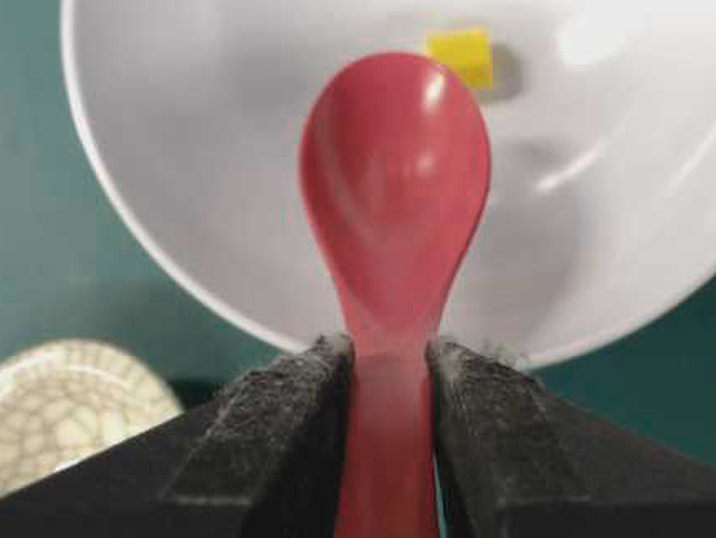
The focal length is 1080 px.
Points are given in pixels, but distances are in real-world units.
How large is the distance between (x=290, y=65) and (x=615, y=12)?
80mm

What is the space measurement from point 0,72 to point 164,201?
0.104 metres

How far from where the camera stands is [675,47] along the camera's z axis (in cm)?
24.6

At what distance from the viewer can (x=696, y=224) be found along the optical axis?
8.32 inches

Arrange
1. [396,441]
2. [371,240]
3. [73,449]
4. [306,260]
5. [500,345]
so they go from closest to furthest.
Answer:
[396,441], [371,240], [500,345], [306,260], [73,449]

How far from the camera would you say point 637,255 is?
0.221m

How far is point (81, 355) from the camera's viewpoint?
254mm

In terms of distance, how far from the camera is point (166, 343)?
28.0 centimetres

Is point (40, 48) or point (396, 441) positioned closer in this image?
point (396, 441)

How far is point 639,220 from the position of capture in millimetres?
231

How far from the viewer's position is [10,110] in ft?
0.980

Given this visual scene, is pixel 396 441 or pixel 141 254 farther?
pixel 141 254

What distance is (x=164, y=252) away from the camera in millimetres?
213

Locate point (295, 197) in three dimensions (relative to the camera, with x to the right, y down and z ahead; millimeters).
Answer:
(-14, -16, 251)

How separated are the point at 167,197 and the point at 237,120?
0.036 meters

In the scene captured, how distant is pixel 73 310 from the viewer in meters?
0.286

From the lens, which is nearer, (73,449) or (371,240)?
(371,240)

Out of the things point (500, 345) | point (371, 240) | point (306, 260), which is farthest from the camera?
point (306, 260)

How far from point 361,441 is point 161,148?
0.331ft

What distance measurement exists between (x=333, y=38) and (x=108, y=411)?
0.107m

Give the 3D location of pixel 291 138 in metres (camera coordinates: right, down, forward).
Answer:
(-0.016, -0.031, 0.260)

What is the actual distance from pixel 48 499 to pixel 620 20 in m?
0.207

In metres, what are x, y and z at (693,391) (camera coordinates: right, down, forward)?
(0.082, 0.030, 0.259)
